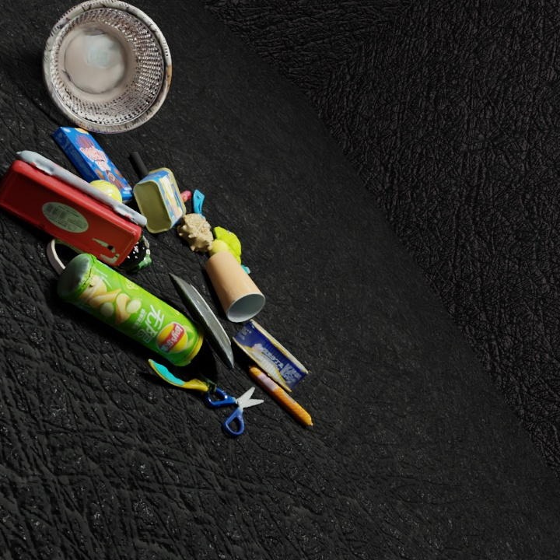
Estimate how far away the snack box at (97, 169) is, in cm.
124.8
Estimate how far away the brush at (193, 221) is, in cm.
146.0
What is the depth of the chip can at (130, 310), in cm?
99.0
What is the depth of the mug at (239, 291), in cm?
132.6
